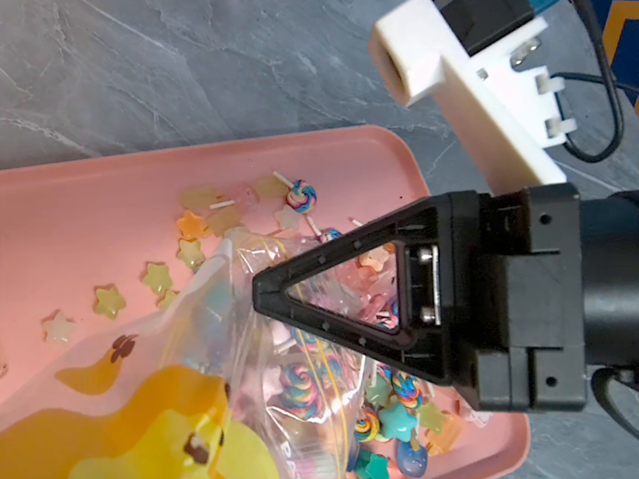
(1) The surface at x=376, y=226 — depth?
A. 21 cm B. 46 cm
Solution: A.
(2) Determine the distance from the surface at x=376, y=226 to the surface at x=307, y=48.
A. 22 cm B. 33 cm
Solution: B.
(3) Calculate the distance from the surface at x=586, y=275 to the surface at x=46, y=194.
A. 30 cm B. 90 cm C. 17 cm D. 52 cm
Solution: A.
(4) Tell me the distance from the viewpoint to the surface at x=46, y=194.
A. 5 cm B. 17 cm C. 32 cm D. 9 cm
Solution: C.
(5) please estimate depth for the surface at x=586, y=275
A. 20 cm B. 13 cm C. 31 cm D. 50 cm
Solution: A.
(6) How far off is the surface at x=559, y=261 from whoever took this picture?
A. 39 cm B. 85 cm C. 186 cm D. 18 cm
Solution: D.
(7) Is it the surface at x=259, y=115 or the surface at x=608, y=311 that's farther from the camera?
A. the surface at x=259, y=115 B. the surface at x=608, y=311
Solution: A.
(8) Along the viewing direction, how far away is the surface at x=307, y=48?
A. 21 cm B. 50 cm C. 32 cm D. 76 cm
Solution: B.
